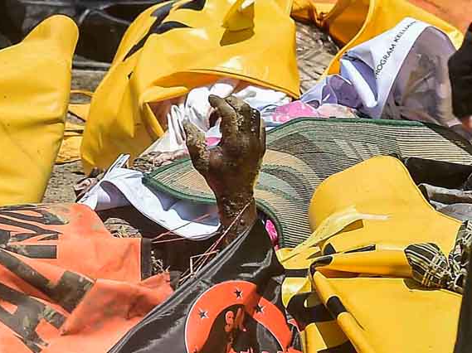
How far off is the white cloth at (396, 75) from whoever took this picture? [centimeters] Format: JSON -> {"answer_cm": 197}
